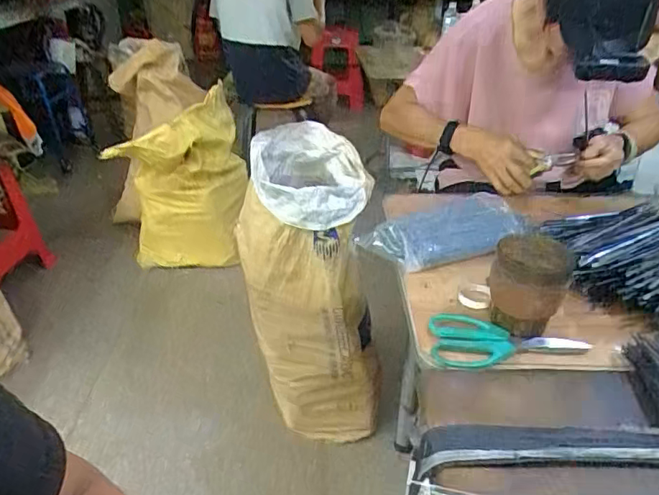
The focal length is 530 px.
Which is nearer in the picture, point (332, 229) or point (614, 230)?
point (614, 230)

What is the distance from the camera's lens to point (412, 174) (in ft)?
7.07

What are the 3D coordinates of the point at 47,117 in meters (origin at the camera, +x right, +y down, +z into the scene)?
(-1.317, -0.606, 2.455)

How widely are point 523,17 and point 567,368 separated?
0.90m

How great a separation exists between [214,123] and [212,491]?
3.207 ft

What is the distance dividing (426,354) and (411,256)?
0.595ft

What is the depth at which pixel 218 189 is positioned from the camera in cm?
157.3

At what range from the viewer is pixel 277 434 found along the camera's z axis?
1.24 m

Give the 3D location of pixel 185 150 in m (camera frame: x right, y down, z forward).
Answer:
(-0.430, -0.290, 1.564)

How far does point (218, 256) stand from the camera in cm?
165.8

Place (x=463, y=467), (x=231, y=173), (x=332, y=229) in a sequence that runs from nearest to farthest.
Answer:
(x=463, y=467), (x=332, y=229), (x=231, y=173)

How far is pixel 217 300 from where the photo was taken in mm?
1650

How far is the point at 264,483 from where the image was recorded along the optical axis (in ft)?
3.75

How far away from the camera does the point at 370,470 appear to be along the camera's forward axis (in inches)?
46.00

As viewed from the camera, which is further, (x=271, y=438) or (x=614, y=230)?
(x=271, y=438)

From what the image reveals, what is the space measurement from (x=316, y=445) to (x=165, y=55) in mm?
1278

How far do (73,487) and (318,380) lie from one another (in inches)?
33.62

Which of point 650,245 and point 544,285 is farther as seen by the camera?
point 650,245

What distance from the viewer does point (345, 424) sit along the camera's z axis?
1222 mm

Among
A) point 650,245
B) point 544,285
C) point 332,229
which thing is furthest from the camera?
point 332,229

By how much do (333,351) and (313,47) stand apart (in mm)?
1499

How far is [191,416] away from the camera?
1315mm

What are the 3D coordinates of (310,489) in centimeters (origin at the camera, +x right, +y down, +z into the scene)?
(-4.0, 51.7, 112.4)
